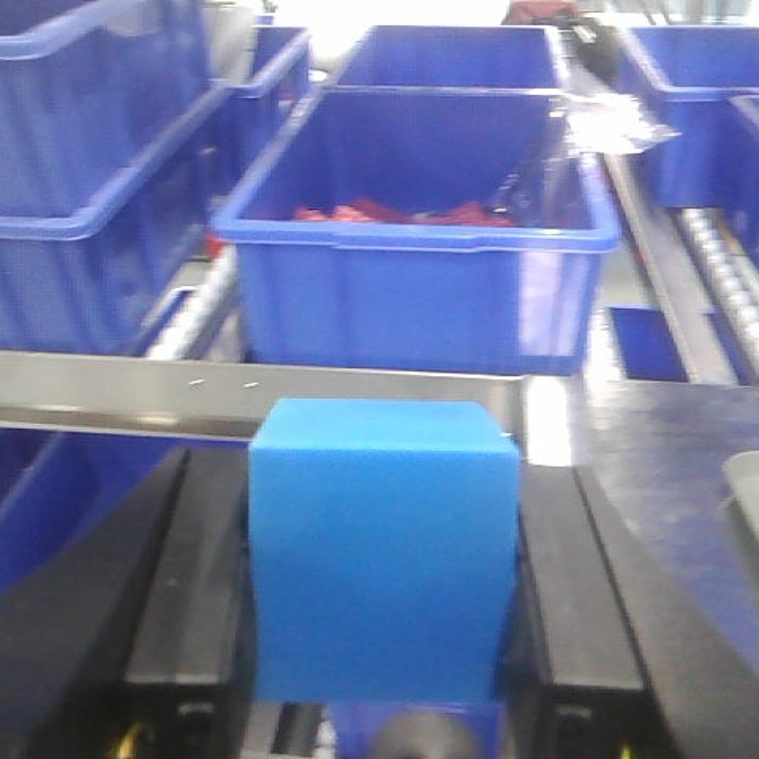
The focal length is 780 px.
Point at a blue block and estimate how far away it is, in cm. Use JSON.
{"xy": [381, 546], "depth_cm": 10.0}
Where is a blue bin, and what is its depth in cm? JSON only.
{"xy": [418, 237], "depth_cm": 64.1}
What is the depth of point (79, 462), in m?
1.214
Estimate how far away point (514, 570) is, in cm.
10.1
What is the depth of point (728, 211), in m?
1.042
